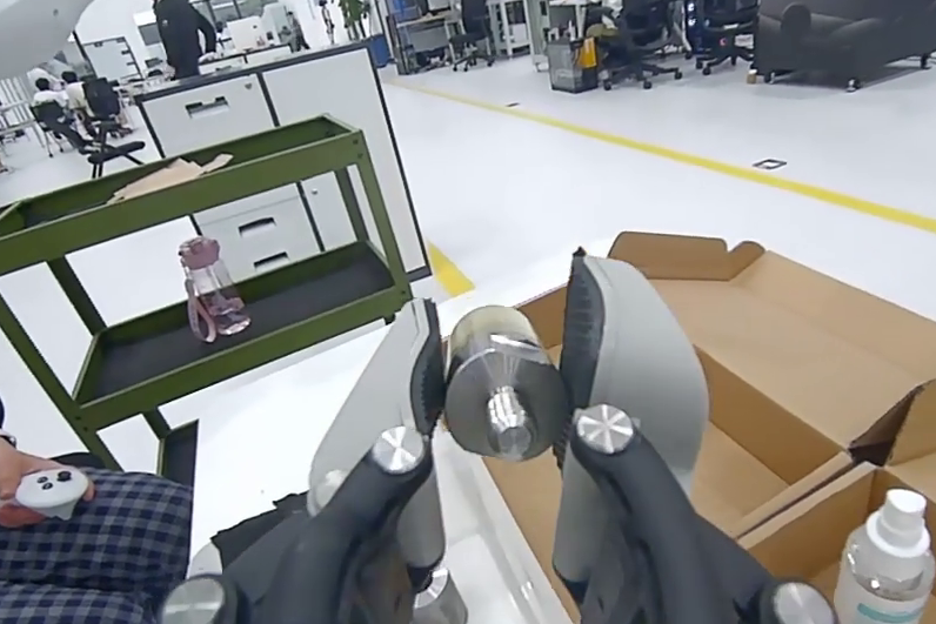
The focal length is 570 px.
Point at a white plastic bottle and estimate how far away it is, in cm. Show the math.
Pixel: (884, 585)
Endpoints: (839, 574), (929, 593)
Size in pixels = √((929 − 839)² + (593 − 574)²) = 92 px
True size ≈ 4.1 cm
Distance from the camera = focal length × true size / size in pixels = 570 × 4.1 / 92 = 25.4 cm
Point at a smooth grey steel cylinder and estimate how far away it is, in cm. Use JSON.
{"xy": [497, 378], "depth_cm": 10.9}
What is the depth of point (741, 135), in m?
3.015
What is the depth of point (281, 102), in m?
1.885
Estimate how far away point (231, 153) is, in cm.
118.9
